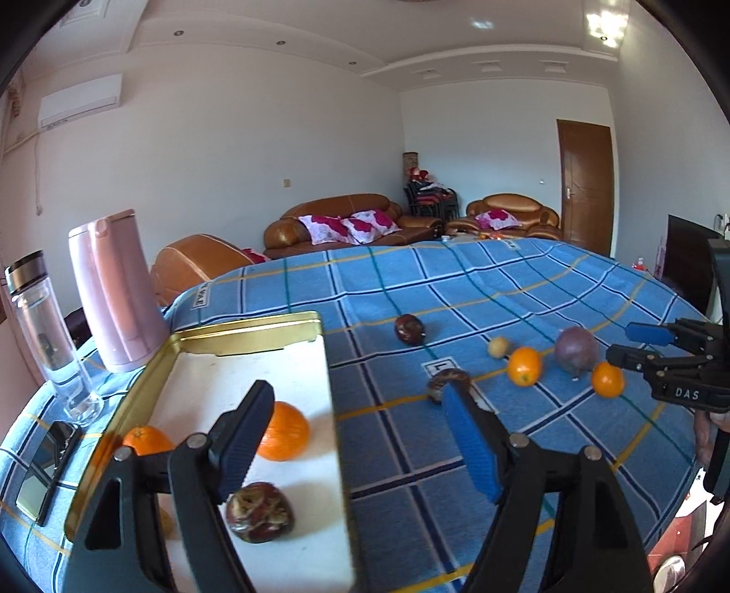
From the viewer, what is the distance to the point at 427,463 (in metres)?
0.176

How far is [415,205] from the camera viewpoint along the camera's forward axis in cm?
392.1

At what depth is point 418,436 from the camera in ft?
0.659

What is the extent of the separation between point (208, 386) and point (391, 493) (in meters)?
0.220

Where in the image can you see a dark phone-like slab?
(46, 470)

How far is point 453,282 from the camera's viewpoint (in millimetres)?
457

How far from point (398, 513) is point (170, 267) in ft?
5.203

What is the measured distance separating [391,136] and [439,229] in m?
1.837

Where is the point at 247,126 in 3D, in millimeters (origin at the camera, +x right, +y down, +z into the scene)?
(-1089, -1844, 2162)

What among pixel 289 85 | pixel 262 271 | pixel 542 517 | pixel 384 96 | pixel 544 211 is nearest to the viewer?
pixel 542 517

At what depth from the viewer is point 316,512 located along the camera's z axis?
0.464 ft

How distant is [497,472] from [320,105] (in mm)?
3738

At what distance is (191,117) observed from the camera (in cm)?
171.0

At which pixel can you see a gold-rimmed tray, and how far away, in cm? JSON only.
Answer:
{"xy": [256, 329], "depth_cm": 31.1}

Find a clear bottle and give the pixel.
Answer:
(46, 332)

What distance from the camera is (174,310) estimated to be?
43.8 cm

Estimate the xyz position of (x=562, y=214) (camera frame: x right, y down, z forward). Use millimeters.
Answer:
(3019, -1436, 3091)

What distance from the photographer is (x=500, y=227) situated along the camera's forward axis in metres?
2.939

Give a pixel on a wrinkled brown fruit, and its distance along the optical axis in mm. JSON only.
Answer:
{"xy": [259, 510], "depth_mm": 107}

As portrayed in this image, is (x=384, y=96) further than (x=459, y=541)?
Yes

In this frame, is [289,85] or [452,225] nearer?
[289,85]

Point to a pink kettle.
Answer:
(116, 292)
